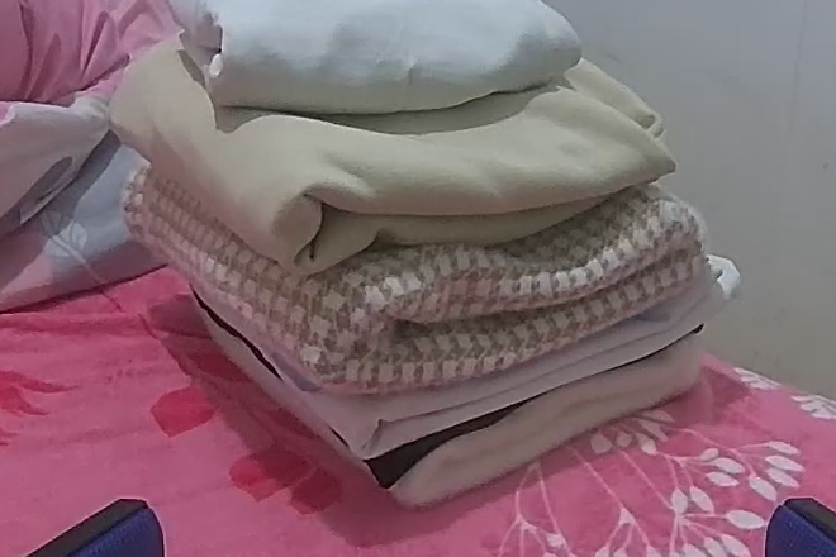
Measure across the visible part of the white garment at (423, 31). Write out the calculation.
Actual span ≈ 19.5 cm
Edges: (183, 31), (574, 31)
Apparent span = 574 - 183 = 391 px
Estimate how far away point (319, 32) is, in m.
0.412
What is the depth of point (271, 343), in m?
0.413
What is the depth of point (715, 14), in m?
1.307
